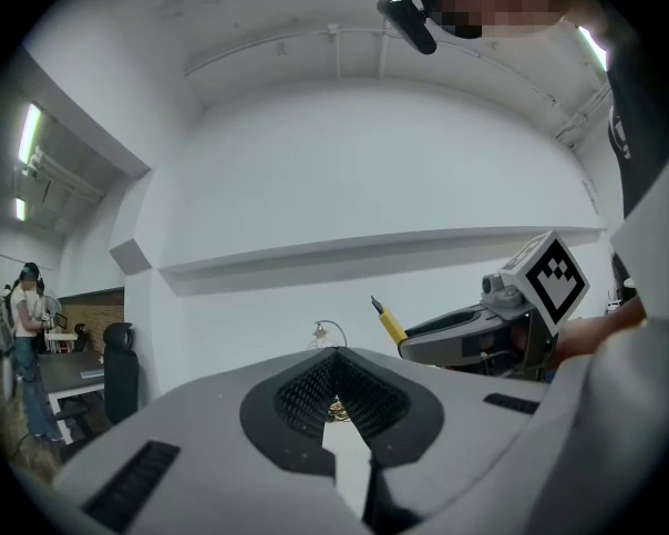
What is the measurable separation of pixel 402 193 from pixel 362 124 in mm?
542

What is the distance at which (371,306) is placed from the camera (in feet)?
2.567

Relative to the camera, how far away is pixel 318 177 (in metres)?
0.738

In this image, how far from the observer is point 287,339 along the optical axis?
2.527 ft

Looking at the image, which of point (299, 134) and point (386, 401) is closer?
point (386, 401)

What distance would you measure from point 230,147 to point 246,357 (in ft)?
4.177

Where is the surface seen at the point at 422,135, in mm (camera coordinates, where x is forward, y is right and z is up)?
(775, 526, 792)

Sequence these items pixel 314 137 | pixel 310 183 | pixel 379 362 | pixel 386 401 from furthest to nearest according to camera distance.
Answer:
pixel 314 137 → pixel 310 183 → pixel 379 362 → pixel 386 401

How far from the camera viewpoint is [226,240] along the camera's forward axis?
71.0 cm

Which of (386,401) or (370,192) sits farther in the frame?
(370,192)

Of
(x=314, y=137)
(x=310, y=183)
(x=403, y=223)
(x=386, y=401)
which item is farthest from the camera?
(x=314, y=137)

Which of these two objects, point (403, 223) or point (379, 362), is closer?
point (379, 362)

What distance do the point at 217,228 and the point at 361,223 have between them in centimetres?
70.0

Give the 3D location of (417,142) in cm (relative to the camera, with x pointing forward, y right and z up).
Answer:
(76.3, 47.0, 71.7)

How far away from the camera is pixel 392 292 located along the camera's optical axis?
2.587 feet

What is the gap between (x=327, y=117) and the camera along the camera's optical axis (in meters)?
0.836

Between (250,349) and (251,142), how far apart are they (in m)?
1.214

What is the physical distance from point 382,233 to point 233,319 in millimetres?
871

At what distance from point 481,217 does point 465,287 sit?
37.8 centimetres

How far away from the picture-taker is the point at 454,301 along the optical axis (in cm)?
76.0

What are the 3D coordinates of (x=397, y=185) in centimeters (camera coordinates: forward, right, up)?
(70.6, 29.2, 38.4)

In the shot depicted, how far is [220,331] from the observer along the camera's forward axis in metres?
0.793

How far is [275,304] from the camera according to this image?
807 mm
